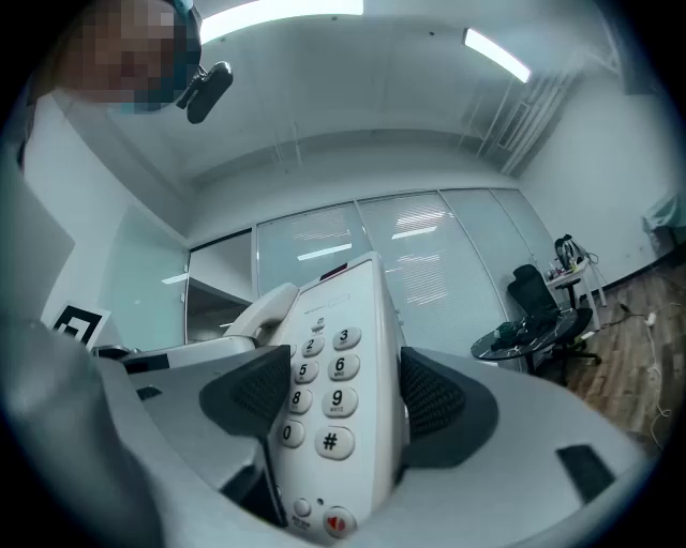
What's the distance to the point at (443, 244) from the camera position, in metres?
1.41 m
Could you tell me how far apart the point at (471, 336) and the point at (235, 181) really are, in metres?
3.22 m
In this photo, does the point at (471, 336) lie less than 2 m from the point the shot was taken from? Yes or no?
yes
